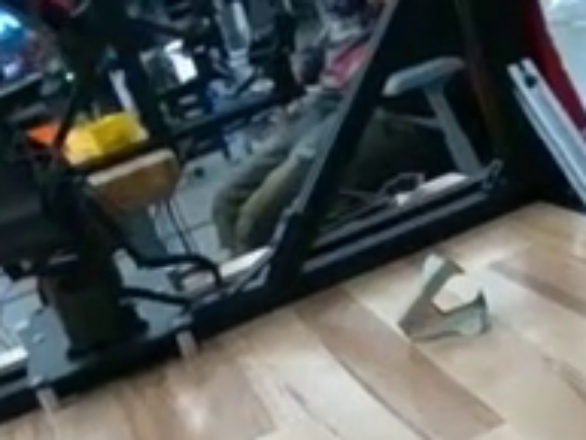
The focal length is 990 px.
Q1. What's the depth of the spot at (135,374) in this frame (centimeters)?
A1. It's about 75.0 centimeters away.

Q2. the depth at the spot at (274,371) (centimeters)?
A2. 65.9 centimeters or so.

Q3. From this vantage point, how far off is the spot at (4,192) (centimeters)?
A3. Maybe 68.3 centimeters.

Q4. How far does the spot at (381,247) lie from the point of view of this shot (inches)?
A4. Estimated at 31.2 inches.

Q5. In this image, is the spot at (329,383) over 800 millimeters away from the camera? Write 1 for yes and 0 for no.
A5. 0

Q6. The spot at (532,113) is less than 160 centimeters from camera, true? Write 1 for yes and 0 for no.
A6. 1

